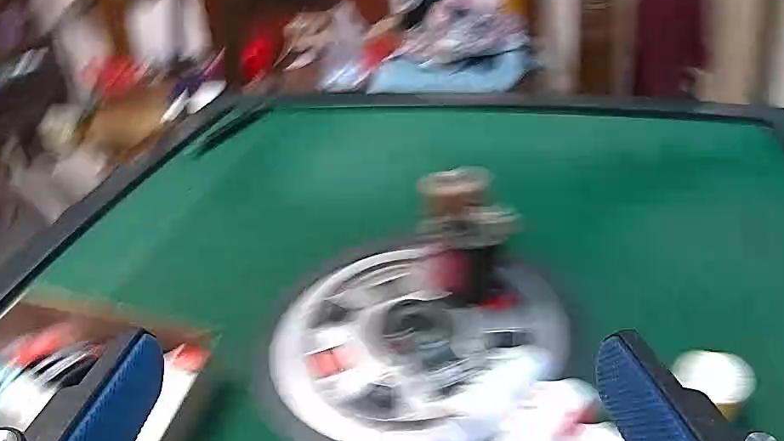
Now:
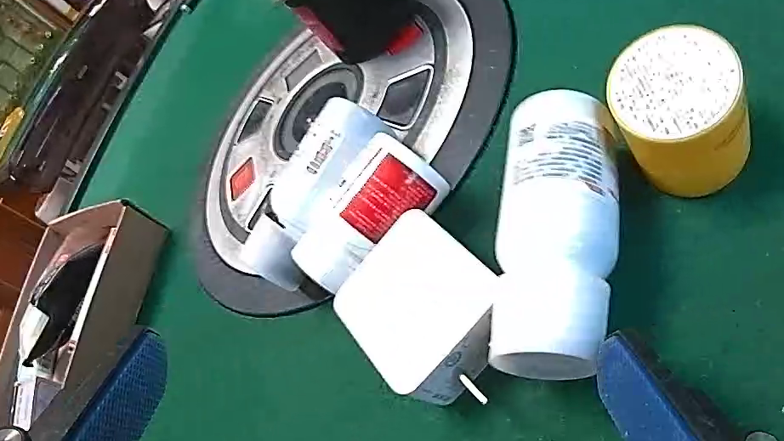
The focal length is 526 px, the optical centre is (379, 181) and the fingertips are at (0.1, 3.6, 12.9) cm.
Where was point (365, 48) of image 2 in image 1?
[471, 299]
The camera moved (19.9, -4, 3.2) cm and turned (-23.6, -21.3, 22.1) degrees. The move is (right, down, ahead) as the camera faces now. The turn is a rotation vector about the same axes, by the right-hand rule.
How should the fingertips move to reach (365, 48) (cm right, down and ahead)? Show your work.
Match in image 1: (471, 299)
Lens distortion: small
Without the rotation = (471, 299) rotated by (23.6, 21.3, -22.1) degrees = (698, -11)
Parallax in x = 698 - 365 = 333 px
Pixels from centre = 698 - 379 = 319 px
Depth = (focal length * move right - pixels from centre * move ahead) / parallax = (526 * 19.9 - 319 * 3.2) / 333 = (10467.4 - 1020.8) / 333 = 9446.6 / 333 = 28.4 cm
Right of the camera ≈ -0.8 cm
Down from the camera ≈ -7.4 cm
From the fingertips = (right, down, depth) - fingertips = (-0.8, -7.4, 28.4) - (0.1, 3.6, 12.9) = (-0.9, -11.0, 15.5) cm
Would the fingertips close on that exact spot? no
